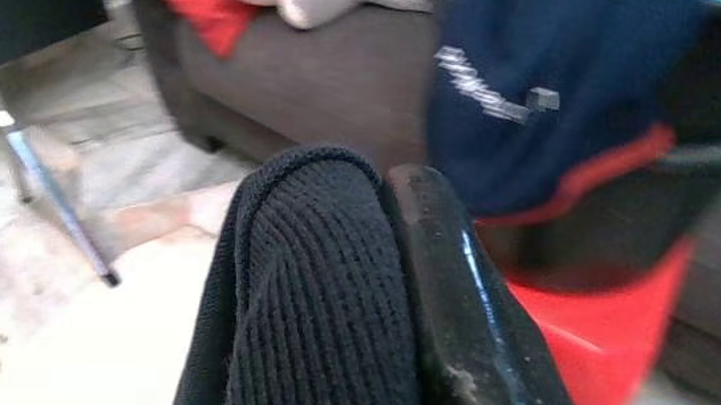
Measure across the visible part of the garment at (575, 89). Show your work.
Physical size ≈ 13.2 cm
Opposite edges: (436, 59), (658, 107)
Size in pixels = sqrt((658 - 436)^2 + (107 - 59)^2) = 227 px
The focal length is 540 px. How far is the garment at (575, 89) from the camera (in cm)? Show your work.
Distance from the camera = focal length * physical size / size in pixels = 540 * 13.2 / 227 = 31.4 cm
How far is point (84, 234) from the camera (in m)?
1.062
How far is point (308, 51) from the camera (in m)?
0.911
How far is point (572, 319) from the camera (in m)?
0.480
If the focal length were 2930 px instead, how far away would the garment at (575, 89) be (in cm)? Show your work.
Distance from the camera = focal length * physical size / size in pixels = 2930 * 13.2 / 227 = 170.4 cm
